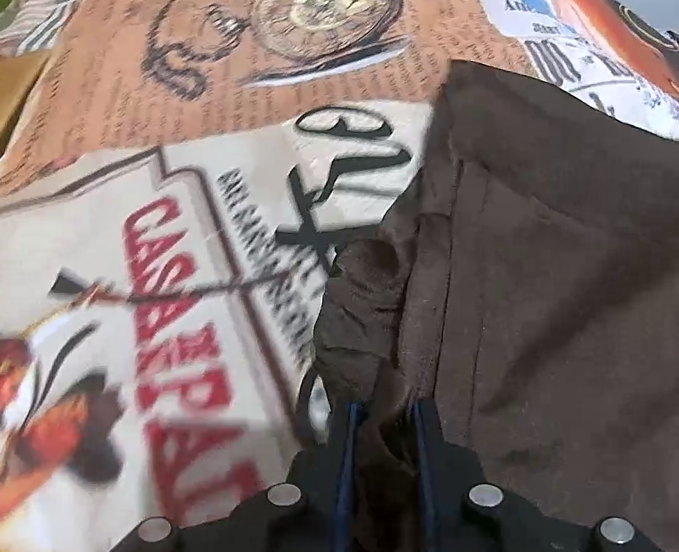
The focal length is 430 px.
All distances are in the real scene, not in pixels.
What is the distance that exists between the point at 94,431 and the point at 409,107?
0.24 meters

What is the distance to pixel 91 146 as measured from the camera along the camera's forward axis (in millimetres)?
252

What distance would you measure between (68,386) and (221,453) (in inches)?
3.23

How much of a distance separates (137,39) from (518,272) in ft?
1.12

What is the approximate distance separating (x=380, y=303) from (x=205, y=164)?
17.1cm

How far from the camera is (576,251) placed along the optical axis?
14.1 centimetres

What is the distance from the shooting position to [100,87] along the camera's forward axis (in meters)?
0.27

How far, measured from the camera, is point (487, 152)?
0.17 meters

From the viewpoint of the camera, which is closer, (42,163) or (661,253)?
(661,253)

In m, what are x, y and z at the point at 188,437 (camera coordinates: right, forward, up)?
(-0.052, 0.131, -0.053)

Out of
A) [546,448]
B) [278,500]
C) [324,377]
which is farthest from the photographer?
[324,377]

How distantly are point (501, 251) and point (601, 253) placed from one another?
1.61 inches

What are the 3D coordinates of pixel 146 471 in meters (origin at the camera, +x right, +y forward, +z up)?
(-0.067, 0.123, -0.064)

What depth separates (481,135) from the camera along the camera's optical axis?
0.18 m

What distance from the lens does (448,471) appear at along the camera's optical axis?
80mm

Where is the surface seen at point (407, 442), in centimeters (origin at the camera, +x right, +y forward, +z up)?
(1.7, 10.0, -4.2)

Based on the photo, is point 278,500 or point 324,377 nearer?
point 278,500

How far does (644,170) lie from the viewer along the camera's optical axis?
0.525 feet

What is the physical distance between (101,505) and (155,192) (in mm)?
179

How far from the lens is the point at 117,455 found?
0.13 meters

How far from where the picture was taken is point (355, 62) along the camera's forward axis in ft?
0.92

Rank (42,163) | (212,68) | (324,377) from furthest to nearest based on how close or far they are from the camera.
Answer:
(212,68), (42,163), (324,377)

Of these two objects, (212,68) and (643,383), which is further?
(212,68)
